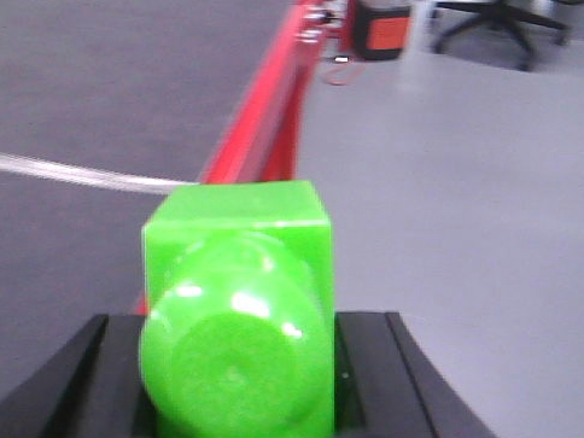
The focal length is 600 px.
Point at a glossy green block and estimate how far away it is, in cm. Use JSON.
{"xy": [238, 339], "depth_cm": 8.6}
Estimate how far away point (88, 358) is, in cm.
10.4
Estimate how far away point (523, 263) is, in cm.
170.8
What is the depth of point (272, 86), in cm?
73.2
